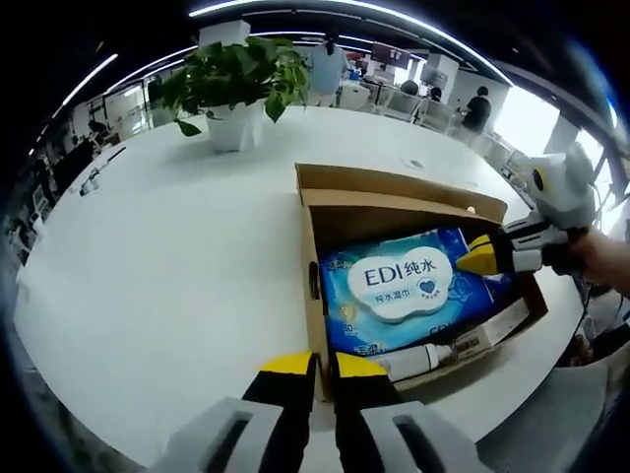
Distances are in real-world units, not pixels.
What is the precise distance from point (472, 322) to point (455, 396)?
0.091m

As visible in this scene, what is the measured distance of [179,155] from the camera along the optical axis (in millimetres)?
416

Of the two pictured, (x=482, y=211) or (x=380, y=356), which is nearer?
(x=380, y=356)

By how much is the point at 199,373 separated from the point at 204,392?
2.0 cm

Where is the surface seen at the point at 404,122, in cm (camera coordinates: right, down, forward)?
(41.1, -69.4, 85.1)

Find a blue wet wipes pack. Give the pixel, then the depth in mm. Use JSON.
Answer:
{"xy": [394, 296], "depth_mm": 184}

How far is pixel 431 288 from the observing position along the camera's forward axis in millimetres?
183

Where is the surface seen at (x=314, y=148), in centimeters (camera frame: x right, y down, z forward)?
(-2.5, -26.9, 46.3)

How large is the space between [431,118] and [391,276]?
3.302 m

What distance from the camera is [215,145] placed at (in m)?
0.410

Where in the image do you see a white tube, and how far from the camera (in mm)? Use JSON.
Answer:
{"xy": [423, 357], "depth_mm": 163}

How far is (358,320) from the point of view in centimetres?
17.7

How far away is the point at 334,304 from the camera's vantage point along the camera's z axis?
18.3 cm

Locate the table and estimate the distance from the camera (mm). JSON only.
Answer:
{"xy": [148, 276], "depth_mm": 206}

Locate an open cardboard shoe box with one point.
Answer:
(313, 246)

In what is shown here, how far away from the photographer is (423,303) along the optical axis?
0.177 m

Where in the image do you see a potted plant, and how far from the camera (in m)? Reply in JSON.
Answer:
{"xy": [236, 94], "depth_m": 0.282}

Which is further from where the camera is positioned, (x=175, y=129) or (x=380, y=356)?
(x=175, y=129)

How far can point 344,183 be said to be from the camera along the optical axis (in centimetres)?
31.8

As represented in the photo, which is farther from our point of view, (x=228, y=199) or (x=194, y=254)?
(x=228, y=199)

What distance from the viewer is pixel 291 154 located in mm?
430

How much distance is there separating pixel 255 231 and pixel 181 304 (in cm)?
14.0
